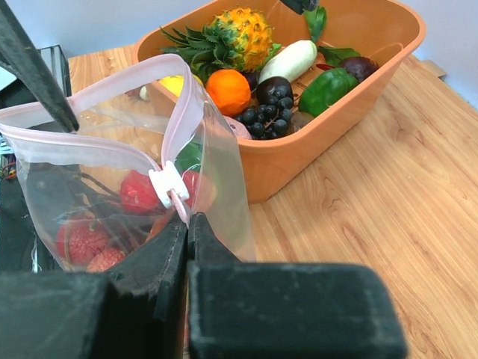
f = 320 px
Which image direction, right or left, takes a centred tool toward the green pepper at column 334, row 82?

right

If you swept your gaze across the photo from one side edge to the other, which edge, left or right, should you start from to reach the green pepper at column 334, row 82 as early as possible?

right

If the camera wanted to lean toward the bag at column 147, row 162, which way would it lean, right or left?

left

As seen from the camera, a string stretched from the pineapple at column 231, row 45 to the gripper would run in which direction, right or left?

left

